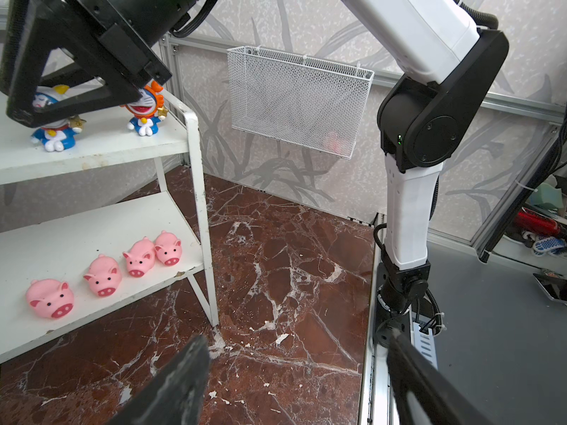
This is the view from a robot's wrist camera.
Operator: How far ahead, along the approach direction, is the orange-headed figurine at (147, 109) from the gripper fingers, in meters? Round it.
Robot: 0.19 meters
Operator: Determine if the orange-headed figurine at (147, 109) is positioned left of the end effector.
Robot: yes
